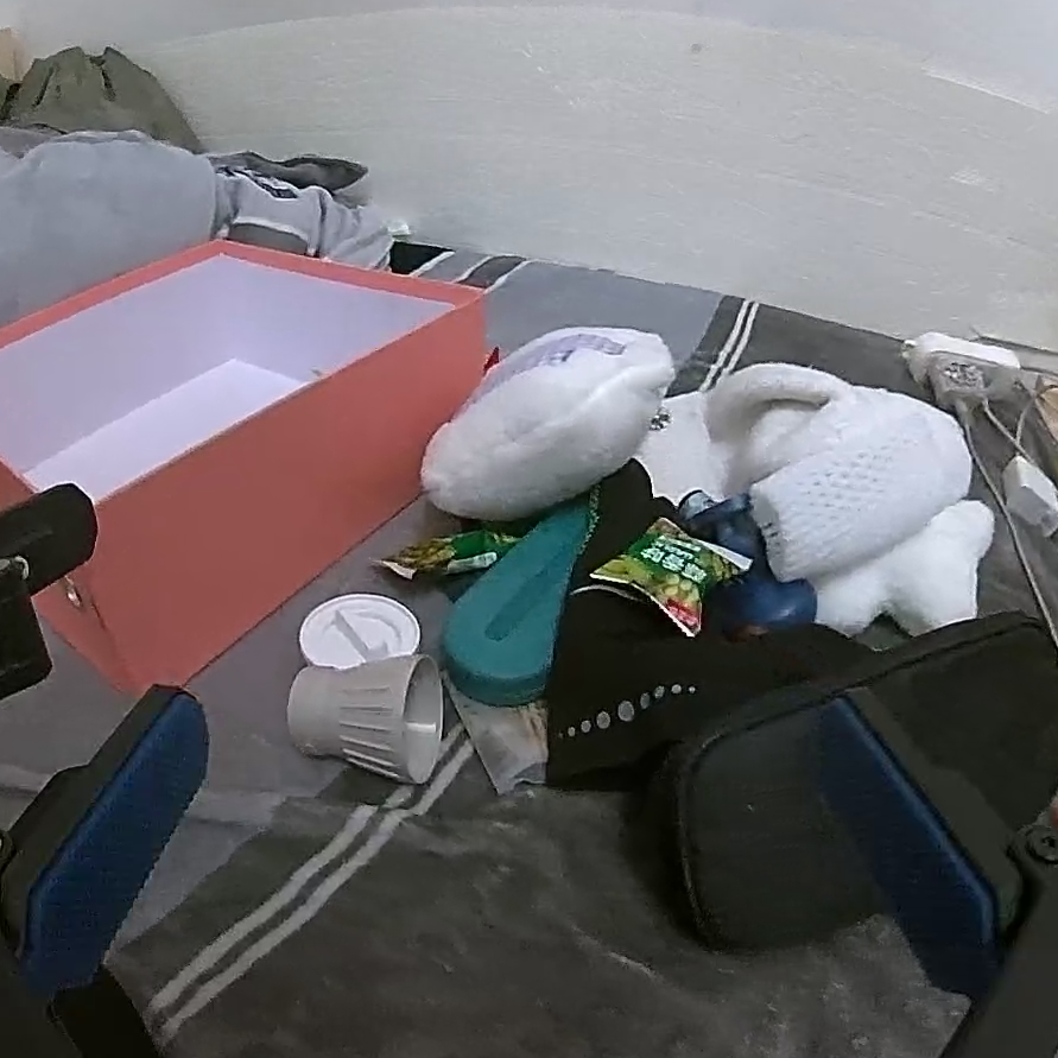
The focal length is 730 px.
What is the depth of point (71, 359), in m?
0.534
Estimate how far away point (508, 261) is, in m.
0.906
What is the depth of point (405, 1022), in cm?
21.2
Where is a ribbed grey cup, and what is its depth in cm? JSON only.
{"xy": [371, 714], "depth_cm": 29.8}
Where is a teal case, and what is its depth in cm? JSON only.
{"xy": [519, 620], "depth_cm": 36.1}
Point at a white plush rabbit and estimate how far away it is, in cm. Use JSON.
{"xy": [821, 469], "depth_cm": 35.9}
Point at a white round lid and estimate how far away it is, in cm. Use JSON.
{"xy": [359, 629], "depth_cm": 37.4}
